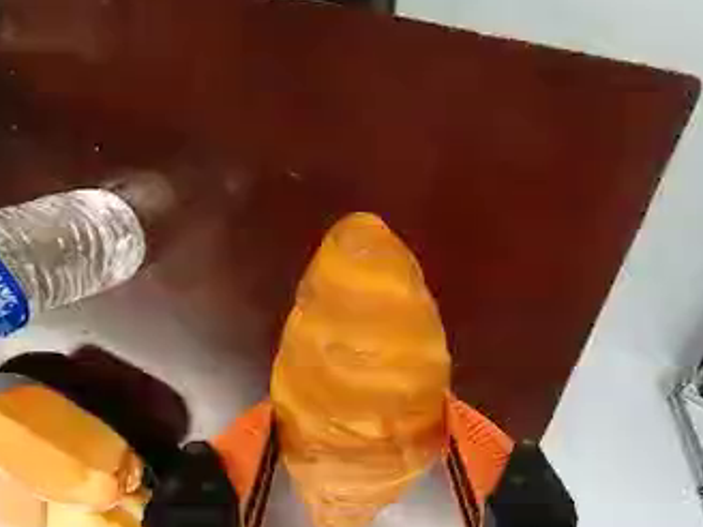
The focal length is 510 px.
depth of the orange-brown croissant at 365,345
6.4 inches
Is the camera more than 80 inches away from pixel 620,408? Yes or no?
no
Quick one: pixel 206,230 nearer the lens than pixel 446,264? Yes or no?
no
From where this photo was taken, how far away is pixel 333,247?
6.5 inches
Checking: how far is the orange-brown croissant at 365,345 from pixel 333,247?
1.3 inches
Which object lies further away from the lens, pixel 286,84 or pixel 146,300?
pixel 146,300
How far is pixel 73,412 from me, looking through this camera?
16.0 inches
How far is it from pixel 286,84 over to pixel 73,412?
12.2 inches
